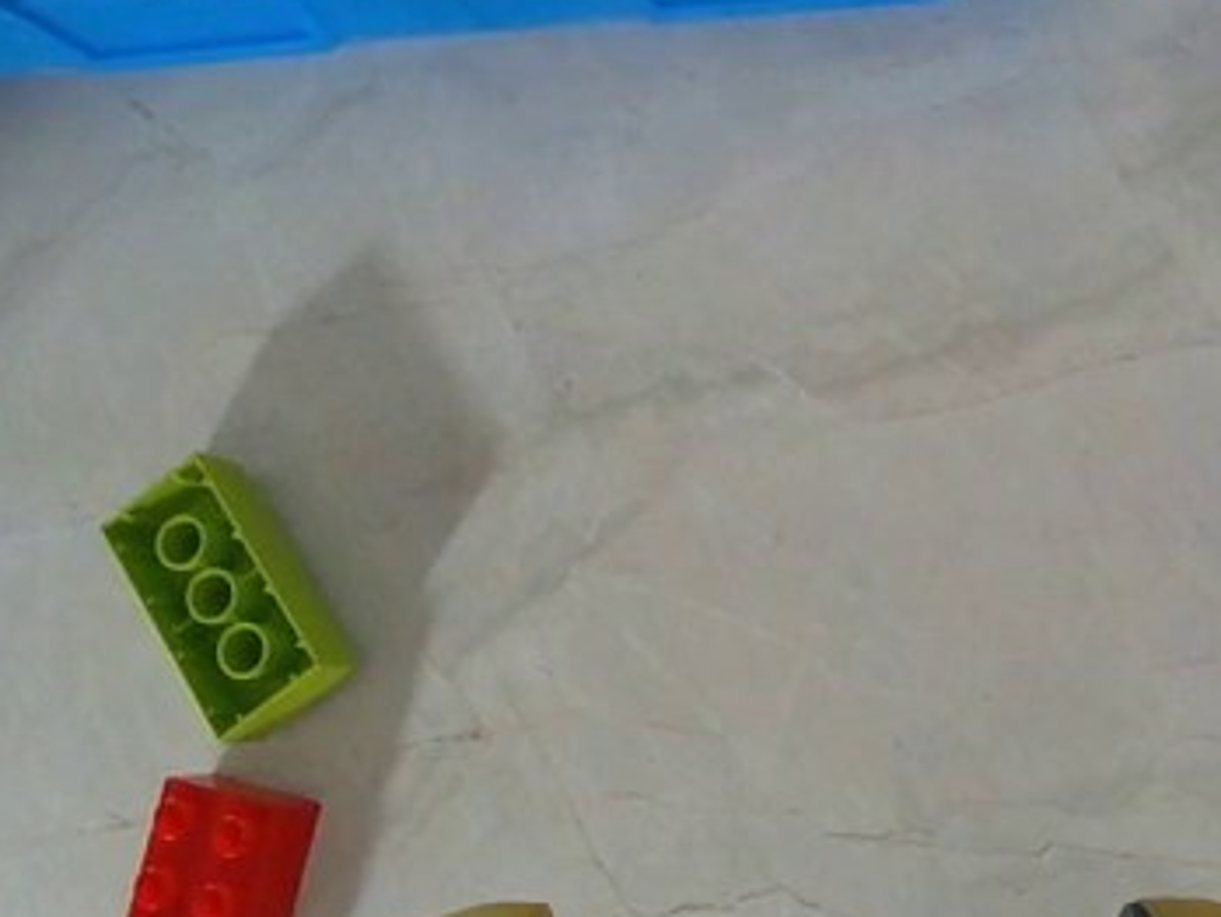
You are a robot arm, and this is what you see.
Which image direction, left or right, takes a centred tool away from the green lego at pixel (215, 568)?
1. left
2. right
2.
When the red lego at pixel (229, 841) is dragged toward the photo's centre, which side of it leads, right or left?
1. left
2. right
2.
